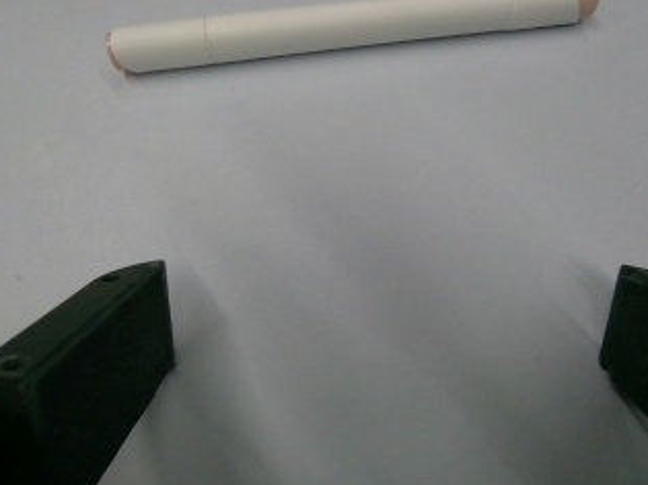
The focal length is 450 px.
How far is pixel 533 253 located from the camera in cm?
10.6

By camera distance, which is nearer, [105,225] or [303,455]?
[303,455]

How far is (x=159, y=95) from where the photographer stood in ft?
0.439

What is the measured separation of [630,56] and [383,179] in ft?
0.298

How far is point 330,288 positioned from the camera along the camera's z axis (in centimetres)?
10.5

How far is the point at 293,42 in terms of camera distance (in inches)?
5.18

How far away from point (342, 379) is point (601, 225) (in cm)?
7.5

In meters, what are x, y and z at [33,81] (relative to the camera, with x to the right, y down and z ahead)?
(-0.088, -0.049, 0.138)

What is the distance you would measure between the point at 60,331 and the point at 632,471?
0.105 m

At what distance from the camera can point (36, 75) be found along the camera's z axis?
0.140 metres

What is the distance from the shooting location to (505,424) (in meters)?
0.090

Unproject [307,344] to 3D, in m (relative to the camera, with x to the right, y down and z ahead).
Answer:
(-0.004, 0.023, 0.099)

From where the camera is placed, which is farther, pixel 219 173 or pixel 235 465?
pixel 219 173

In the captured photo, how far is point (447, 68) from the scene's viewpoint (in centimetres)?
13.4

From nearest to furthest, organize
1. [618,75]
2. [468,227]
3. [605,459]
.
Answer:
[605,459] → [468,227] → [618,75]

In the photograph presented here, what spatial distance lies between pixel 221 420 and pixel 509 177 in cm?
9.2

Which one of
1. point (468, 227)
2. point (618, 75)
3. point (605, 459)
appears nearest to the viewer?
point (605, 459)

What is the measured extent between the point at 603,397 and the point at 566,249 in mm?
35

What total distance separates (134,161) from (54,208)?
23 mm

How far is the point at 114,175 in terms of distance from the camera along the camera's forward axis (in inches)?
4.79

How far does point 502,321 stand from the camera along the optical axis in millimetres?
100

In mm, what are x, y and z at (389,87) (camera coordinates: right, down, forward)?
(20, -46, 132)

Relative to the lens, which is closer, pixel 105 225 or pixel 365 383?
pixel 365 383
